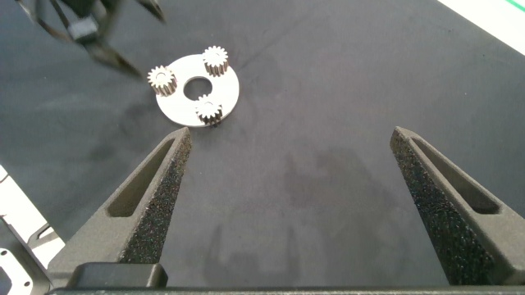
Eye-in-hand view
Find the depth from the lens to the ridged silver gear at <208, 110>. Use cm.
Approximately 40.9 centimeters.

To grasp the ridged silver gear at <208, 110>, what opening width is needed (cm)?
It's about 4.0 centimeters across.

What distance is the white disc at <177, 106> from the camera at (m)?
Its depth is about 0.439 meters.

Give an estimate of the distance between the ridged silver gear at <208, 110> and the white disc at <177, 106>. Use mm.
That's roughly 67 millimeters.

